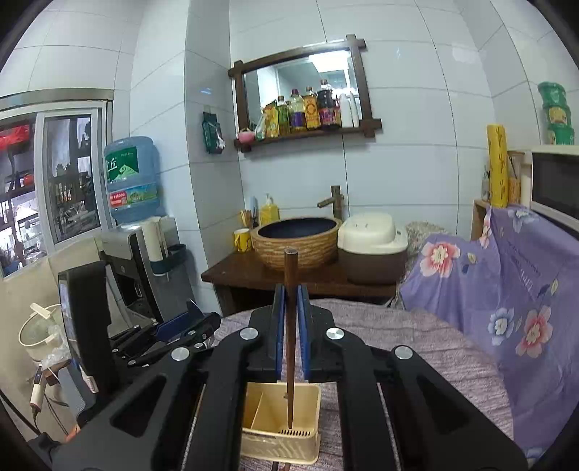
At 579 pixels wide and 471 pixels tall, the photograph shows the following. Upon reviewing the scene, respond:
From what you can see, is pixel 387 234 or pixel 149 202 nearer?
pixel 387 234

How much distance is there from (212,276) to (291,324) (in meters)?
0.860

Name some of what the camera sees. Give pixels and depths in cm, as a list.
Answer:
- wall tiles (416, 109): 82.5 cm

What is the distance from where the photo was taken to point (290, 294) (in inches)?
4.57

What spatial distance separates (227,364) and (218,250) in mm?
1046

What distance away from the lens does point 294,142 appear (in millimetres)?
1087

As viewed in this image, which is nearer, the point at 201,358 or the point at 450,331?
the point at 201,358

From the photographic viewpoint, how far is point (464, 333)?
47.0 cm

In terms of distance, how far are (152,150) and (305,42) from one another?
0.983 metres

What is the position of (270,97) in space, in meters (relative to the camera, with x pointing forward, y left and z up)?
(1.057, 0.106, 0.751)

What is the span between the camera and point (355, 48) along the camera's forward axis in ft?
2.576

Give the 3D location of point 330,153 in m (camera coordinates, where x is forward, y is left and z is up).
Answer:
(1.045, -0.199, 0.398)

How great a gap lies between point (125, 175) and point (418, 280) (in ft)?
3.877

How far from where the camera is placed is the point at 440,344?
1.176 ft

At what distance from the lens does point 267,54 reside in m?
0.962

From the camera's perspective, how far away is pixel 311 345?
75 millimetres

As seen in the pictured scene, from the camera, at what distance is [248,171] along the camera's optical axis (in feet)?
3.987

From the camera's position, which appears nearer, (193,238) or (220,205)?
(193,238)
